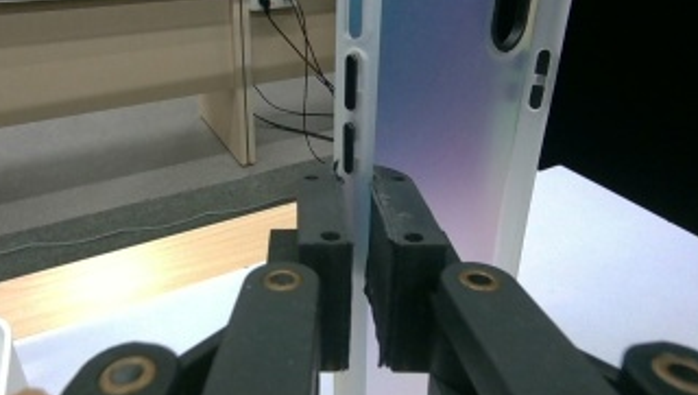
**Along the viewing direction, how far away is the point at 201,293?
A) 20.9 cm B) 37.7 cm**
B) 37.7 cm

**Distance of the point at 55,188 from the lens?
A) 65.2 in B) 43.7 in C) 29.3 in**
A) 65.2 in

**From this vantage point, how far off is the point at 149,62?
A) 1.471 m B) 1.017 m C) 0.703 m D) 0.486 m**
A) 1.471 m

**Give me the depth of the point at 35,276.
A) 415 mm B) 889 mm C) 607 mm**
A) 415 mm

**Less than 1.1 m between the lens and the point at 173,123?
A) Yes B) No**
B) No

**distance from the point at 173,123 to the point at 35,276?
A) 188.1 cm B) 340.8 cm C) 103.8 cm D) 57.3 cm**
A) 188.1 cm

